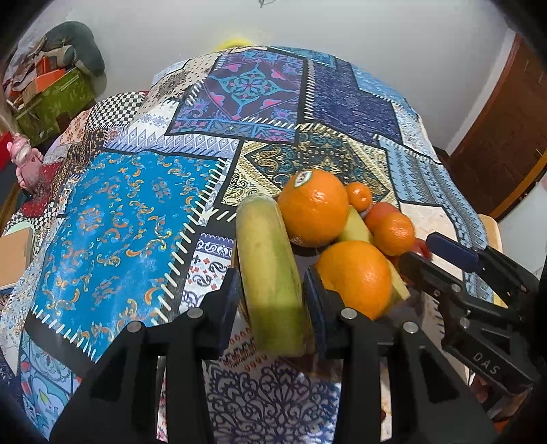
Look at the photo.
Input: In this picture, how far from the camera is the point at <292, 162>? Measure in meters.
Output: Its depth is about 0.258 meters.
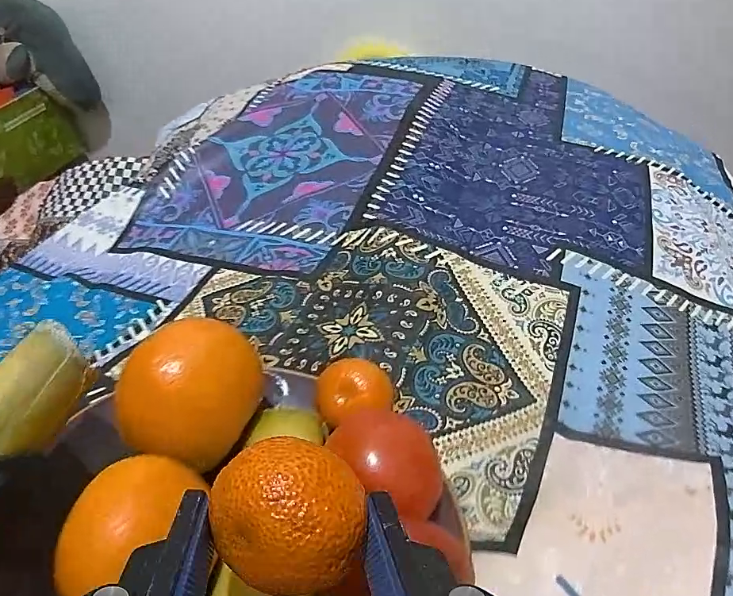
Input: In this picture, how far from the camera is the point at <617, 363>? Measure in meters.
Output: Its depth is about 0.256 meters.
